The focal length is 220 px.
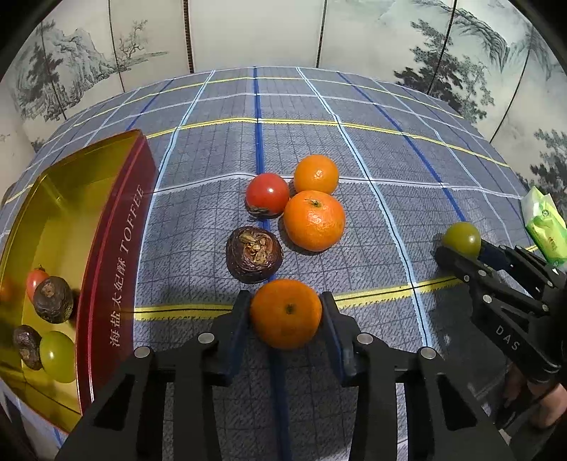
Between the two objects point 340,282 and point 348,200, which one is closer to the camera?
point 340,282

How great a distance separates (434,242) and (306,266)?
12.0 cm

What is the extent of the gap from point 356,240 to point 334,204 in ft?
0.125

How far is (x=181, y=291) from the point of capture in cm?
12.4

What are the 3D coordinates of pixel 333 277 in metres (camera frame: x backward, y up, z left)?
(-0.137, -0.024, -0.032)

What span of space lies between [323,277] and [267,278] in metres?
0.036

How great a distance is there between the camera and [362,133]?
0.240 metres

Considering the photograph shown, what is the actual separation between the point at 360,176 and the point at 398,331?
0.141 meters

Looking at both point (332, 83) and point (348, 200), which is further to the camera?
point (332, 83)

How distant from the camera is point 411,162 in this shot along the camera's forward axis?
21.8 centimetres

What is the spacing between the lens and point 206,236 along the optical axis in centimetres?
14.4

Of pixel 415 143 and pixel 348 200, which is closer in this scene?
pixel 348 200

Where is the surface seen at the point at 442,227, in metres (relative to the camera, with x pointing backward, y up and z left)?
(-0.167, 0.012, -0.150)

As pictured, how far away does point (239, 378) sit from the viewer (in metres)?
0.098

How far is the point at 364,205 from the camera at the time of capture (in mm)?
173

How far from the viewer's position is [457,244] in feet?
0.420

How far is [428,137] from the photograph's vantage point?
269 mm

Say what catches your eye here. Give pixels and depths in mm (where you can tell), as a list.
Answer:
- green tomato [57, 356]
- green packet [546, 227]
- dark brown wrinkled fruit [254, 254]: 121 mm
- red tomato [35, 279]
- orange mandarin [286, 313]: 95 mm
